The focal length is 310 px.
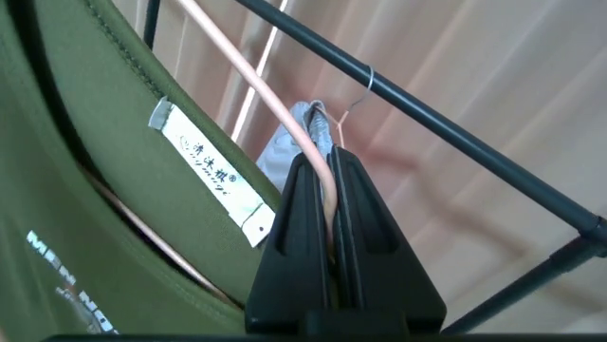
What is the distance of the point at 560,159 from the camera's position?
0.482 meters

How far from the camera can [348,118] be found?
60.2 centimetres

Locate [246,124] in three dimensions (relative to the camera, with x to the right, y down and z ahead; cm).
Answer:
(-13.0, -10.8, 71.5)

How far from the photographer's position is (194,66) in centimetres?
69.1

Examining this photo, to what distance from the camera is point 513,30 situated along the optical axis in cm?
44.0

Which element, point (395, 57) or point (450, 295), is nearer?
point (395, 57)

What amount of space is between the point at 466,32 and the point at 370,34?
0.147m

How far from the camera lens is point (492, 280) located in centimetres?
65.9

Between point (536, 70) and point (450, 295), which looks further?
point (450, 295)

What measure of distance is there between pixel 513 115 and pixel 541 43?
10.7cm

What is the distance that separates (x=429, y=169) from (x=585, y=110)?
239 millimetres

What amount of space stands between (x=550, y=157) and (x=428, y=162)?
0.608ft

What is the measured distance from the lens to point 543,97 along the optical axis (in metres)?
0.458

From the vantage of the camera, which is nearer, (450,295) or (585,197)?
(585,197)

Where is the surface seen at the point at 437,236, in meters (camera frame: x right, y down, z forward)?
(0.289, 0.137, 0.654)

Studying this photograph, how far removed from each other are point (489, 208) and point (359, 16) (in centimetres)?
42.1

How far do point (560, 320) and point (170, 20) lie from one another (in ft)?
3.557

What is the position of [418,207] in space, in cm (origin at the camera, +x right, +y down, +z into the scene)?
(24.3, 7.5, 64.0)

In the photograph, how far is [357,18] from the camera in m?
0.524

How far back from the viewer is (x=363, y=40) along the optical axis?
532 millimetres

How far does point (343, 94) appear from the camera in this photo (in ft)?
1.921
